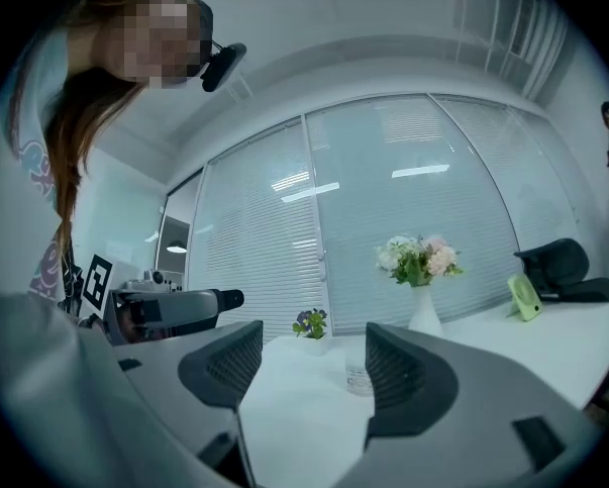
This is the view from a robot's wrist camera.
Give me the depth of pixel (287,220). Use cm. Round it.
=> It's about 85 centimetres away.
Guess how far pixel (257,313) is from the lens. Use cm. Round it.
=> Somewhere near 77 centimetres.
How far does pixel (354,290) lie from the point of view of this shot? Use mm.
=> Around 637 millimetres.
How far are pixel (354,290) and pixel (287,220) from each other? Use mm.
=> It's about 511 millimetres.
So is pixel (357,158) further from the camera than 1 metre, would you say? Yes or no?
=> No.
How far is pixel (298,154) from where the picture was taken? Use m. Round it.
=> Somewhere near 0.96 metres.
